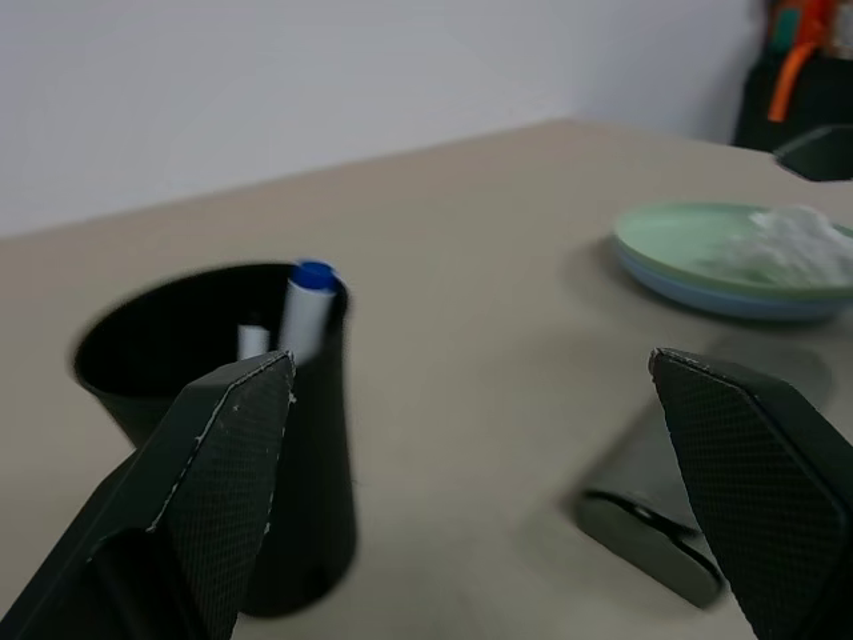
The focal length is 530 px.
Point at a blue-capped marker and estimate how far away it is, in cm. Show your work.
Location: (312, 280)
Edge pixels: (284, 308), (327, 317)
Apparent size = √((327 − 284)² + (317 − 308)²) = 44 px
Actual size ≈ 1.5 cm
Depth = focal length × actual size / apparent size = 530 × 1.5 / 44 = 18.1 cm
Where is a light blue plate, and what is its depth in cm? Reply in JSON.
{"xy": [715, 300], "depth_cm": 34.2}
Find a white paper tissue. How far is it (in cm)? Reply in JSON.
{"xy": [795, 247], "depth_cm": 37.4}
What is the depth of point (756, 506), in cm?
7.1
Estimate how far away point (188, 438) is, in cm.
6.5
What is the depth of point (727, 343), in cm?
33.6
